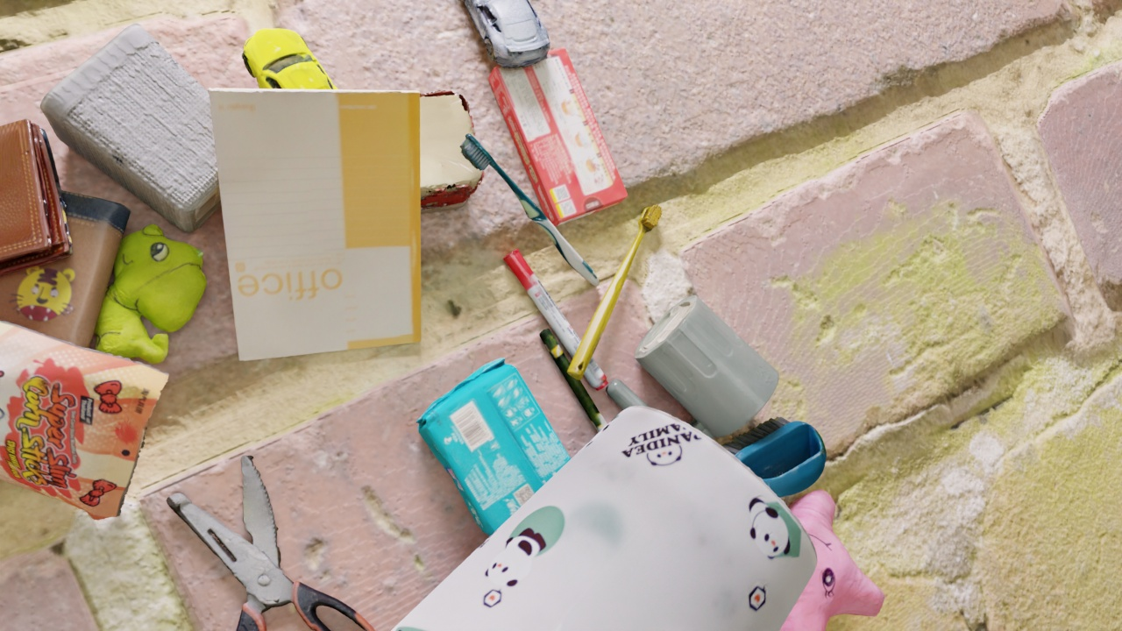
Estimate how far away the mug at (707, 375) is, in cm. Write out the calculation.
Edge pixels: (657, 320), (755, 417)
Real size ~ 12.3 cm
Apparent size = sqrt((755 - 657)**2 + (417 - 320)**2) = 138 px
Focal length ~ 800 px
Depth = focal length * real size / apparent size = 800 * 12.3 / 138 = 71.3 cm
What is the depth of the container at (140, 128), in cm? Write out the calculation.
Edge pixels: (79, 65), (218, 204)
Real size ~ 14.4 cm
Apparent size = sqrt((218 - 79)**2 + (204 - 65)**2) = 197 px
Depth = focal length * real size / apparent size = 800 * 14.4 / 197 = 58.5 cm
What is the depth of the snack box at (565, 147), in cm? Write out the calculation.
Edge pixels: (528, 66), (589, 213)
Real size ~ 14.6 cm
Apparent size = sqrt((589 - 528)**2 + (213 - 66)**2) = 159 px
Depth = focal length * real size / apparent size = 800 * 14.6 / 159 = 73.5 cm
